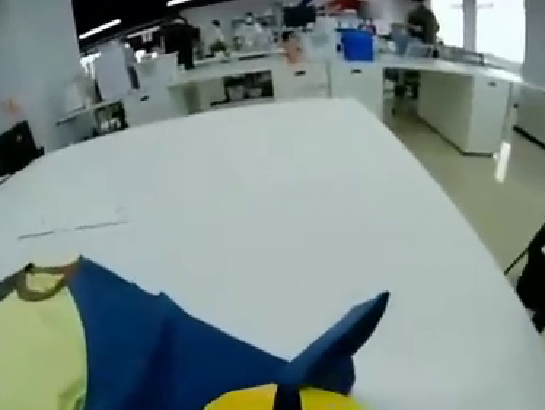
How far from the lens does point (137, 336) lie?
0.235 metres

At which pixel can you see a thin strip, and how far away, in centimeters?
(73, 225), 45.1 centimeters

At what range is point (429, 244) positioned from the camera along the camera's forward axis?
0.310 m

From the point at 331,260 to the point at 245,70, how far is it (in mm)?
2160

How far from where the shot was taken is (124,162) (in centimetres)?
67.1

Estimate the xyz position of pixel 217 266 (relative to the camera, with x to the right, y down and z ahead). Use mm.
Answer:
(-58, 64, 321)

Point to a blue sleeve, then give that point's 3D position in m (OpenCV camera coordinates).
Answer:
(178,356), at (-0.077, 0.119, 0.219)

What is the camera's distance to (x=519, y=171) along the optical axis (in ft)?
6.806

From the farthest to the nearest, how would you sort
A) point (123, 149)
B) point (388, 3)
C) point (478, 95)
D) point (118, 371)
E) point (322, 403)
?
point (388, 3), point (478, 95), point (123, 149), point (118, 371), point (322, 403)

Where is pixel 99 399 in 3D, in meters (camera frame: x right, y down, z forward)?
(-0.139, 0.147, 0.180)

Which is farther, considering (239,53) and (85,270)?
(239,53)

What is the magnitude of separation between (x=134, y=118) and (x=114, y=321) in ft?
7.723

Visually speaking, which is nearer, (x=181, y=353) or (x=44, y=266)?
(x=181, y=353)

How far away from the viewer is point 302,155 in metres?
0.551

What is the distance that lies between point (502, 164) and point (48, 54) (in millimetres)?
4420

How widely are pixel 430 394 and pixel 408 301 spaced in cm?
9.3

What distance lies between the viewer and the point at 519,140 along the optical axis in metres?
2.732

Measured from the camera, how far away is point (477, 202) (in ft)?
5.684

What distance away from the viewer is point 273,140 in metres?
0.635
